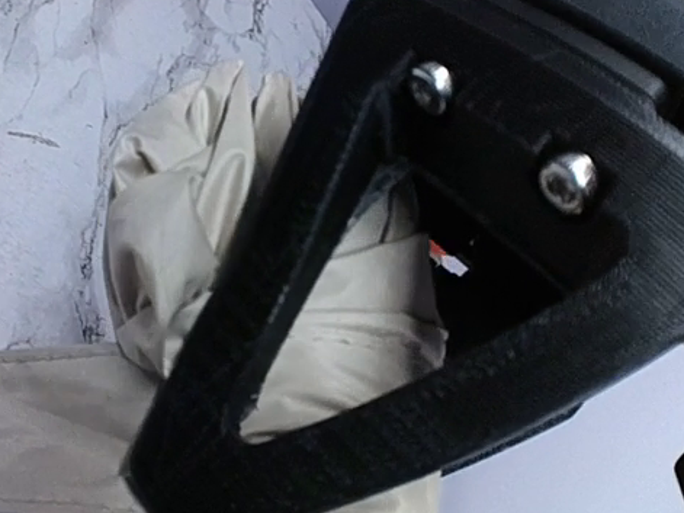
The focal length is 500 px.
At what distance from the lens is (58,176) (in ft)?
0.691

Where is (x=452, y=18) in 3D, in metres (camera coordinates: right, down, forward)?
(0.015, -0.030, 0.058)

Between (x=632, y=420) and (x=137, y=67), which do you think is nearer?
(x=137, y=67)

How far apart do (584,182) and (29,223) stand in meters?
0.218

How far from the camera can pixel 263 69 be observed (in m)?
0.413

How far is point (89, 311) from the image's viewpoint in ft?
0.699

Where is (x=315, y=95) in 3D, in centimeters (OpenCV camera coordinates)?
(-0.3, -2.1, 6.4)

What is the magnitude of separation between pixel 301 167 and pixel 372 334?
29 mm

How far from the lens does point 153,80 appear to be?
284mm

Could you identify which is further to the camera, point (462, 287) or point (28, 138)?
point (28, 138)

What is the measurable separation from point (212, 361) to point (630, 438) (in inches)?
25.95

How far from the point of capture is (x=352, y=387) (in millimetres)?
72

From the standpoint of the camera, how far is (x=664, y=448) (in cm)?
51.5

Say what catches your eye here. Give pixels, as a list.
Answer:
- umbrella (195, 205)

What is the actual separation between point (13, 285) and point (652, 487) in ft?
2.211

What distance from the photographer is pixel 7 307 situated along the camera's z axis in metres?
0.175

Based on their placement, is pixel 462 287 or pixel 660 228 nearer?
pixel 660 228

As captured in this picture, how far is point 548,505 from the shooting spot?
0.548 metres
